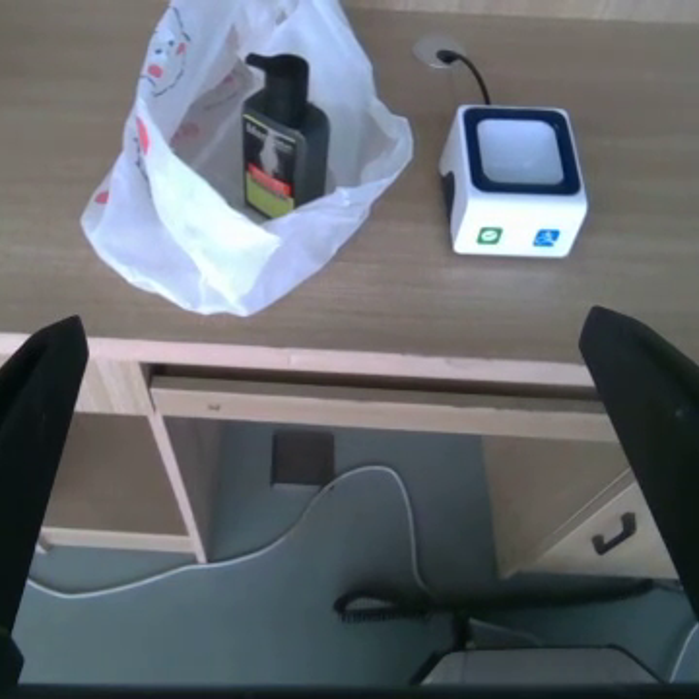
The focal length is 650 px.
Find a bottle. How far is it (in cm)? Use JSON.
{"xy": [282, 119], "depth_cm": 44.4}
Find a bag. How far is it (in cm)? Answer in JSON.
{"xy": [222, 261], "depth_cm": 42.3}
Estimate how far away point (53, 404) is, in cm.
11.0
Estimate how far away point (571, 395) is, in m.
0.536
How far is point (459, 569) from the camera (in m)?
1.049
